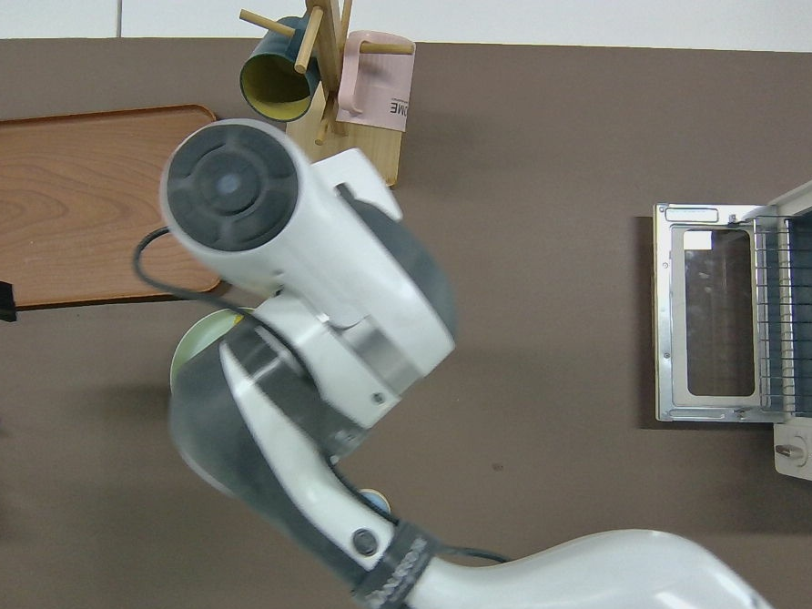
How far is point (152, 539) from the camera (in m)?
0.821
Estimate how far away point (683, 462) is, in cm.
83.9
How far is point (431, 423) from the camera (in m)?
0.843
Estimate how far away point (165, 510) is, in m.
0.827
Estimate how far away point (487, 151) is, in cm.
87.7
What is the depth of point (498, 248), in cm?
86.0
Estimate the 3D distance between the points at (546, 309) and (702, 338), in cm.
21.5
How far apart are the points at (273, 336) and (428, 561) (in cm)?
14.0
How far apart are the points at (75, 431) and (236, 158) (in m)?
0.676
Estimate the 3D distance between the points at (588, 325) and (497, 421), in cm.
18.1
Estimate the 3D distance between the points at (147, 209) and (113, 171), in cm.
7.6
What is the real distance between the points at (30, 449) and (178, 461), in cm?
19.9
